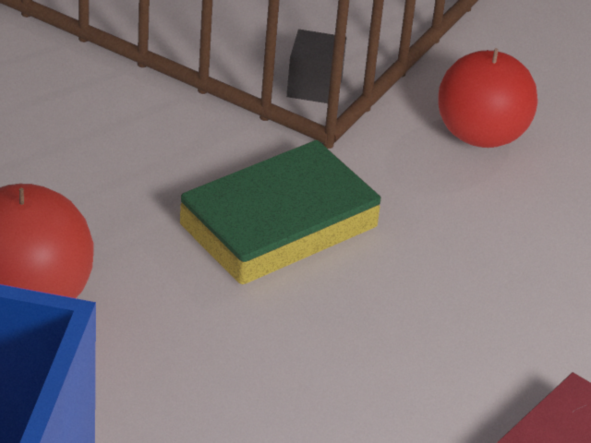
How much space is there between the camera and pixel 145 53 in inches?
52.03

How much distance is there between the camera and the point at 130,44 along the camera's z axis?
1.328m

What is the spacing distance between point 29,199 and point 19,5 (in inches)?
11.65

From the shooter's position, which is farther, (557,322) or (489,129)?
(489,129)

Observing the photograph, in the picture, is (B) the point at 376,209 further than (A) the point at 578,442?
Yes

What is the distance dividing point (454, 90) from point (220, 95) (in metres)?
0.159

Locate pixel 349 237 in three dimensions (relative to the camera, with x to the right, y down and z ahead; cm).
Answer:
(3.4, 1.0, 120.6)

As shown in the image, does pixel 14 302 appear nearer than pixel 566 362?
Yes

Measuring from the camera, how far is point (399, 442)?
1082 mm

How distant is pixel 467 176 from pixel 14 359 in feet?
1.408

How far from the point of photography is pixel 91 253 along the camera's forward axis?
1.117m

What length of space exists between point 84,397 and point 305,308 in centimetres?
26.6

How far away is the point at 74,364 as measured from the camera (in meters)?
0.879

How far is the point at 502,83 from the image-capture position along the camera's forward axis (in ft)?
4.102

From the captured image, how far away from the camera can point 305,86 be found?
1.307 m

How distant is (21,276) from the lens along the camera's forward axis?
1.084 m

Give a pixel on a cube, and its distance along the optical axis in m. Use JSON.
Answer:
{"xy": [311, 65], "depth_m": 1.296}

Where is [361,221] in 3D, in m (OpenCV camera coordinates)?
(0.041, 0.000, 1.204)
